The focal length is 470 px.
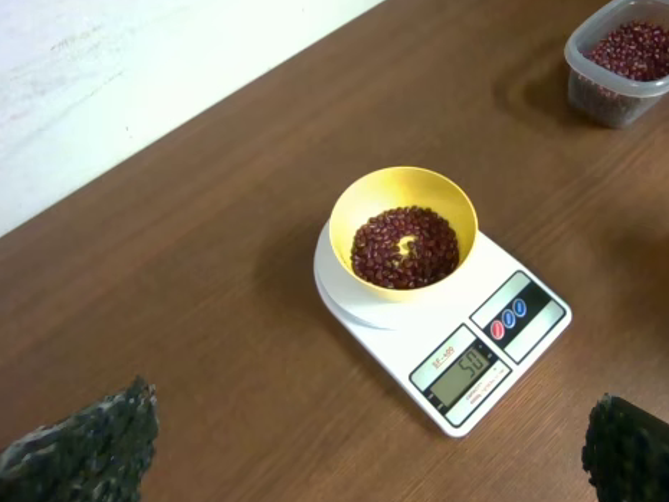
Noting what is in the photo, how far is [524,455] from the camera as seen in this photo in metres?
0.350

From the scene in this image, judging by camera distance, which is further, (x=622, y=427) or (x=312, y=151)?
(x=312, y=151)

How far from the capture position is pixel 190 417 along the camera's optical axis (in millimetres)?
410

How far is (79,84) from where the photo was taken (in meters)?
0.498

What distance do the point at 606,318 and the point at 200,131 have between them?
1.618 feet

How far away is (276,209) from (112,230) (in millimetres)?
180

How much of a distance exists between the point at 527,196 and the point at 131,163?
1.493 feet

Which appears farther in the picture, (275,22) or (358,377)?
(275,22)

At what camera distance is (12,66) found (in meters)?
0.454

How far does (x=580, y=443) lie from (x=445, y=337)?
5.23 inches

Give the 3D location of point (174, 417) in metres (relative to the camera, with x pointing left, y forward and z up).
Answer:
(0.135, 0.412, -0.143)

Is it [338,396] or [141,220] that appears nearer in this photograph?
[338,396]

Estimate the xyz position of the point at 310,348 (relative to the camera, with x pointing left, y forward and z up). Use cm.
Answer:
(2.1, 42.4, -8.8)

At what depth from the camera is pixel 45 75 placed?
1.559 ft

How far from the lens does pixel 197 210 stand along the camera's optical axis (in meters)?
0.526

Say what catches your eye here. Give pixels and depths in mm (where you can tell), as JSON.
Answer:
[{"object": "tub", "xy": [638, 81]}, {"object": "scale", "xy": [522, 317], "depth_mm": 387}, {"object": "bowl", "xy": [344, 210], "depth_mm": 400}]

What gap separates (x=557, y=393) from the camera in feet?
1.210

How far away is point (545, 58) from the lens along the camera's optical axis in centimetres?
57.1
